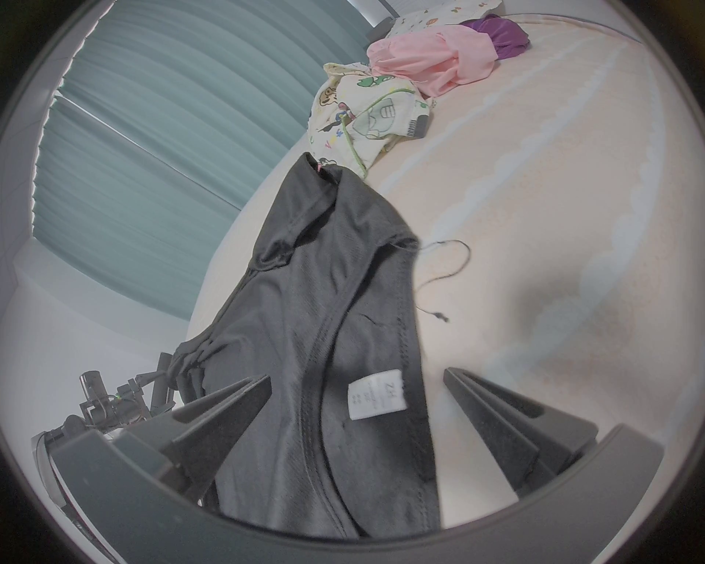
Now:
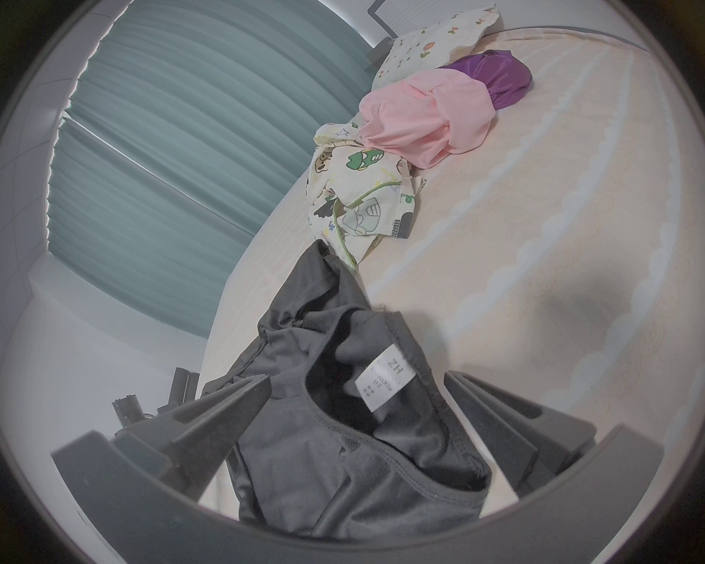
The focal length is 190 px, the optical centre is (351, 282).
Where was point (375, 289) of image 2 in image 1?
[390, 182]
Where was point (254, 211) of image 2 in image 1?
[244, 187]
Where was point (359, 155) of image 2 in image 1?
[370, 78]
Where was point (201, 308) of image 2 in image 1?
[187, 290]
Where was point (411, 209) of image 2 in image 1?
[426, 113]
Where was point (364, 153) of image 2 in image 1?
[374, 77]
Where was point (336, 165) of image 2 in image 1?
[346, 87]
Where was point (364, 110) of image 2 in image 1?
[372, 53]
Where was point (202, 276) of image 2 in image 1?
[188, 255]
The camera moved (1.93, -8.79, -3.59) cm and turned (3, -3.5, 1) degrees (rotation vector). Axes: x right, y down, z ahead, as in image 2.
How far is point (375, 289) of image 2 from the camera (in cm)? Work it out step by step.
Match in image 1: (390, 182)
Lens distortion: too large to triangulate
Depth ≈ 18.7 cm
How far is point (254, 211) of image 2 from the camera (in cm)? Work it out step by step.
Match in image 1: (244, 187)
Lens distortion: too large to triangulate
Depth ≈ 138.0 cm
